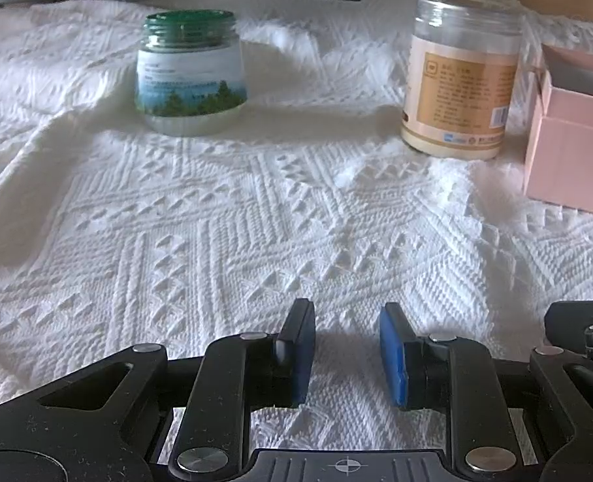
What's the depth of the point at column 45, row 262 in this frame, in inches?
I'd estimate 7.8 in.
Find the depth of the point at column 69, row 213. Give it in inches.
Close to 9.2 in.
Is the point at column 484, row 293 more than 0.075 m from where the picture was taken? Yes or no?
yes
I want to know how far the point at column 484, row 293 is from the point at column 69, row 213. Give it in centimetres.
20.3 cm
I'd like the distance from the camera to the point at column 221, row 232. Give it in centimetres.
The point at column 221, row 232 sits about 22.3 cm away.
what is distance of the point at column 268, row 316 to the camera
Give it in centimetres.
17.6 cm, roughly.
